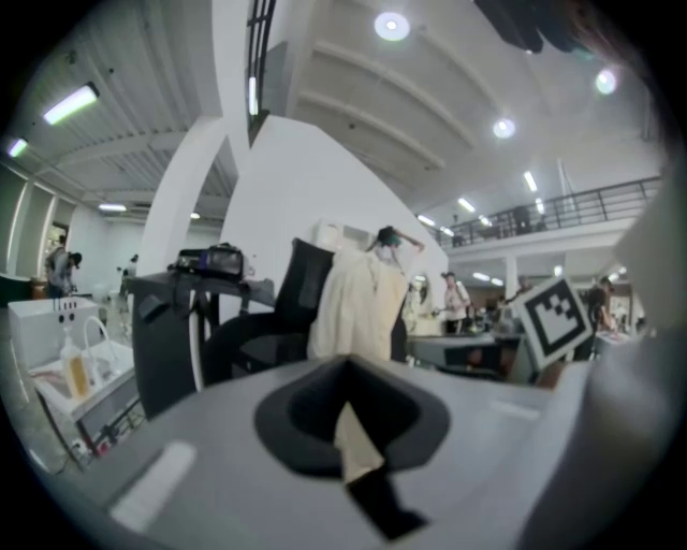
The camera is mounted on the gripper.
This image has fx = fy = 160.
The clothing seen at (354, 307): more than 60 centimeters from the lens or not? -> nope
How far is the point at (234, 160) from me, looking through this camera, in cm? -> Its depth is about 136 centimeters.
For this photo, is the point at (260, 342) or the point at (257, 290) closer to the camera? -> I'd say the point at (260, 342).
